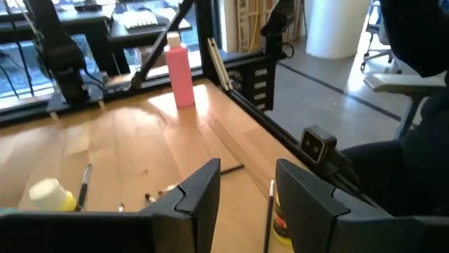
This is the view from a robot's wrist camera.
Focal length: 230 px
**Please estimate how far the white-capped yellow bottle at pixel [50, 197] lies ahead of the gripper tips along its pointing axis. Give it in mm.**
94 millimeters

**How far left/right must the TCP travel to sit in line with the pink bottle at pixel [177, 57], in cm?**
left by 11.8 centimeters

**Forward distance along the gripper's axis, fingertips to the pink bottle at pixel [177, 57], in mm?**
411 millimeters

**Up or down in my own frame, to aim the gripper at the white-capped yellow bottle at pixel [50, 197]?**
down

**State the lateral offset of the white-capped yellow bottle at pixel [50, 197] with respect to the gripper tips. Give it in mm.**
left by 189 millimeters

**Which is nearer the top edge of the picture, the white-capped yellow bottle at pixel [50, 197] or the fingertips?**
the fingertips

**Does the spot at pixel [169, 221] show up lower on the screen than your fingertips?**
yes

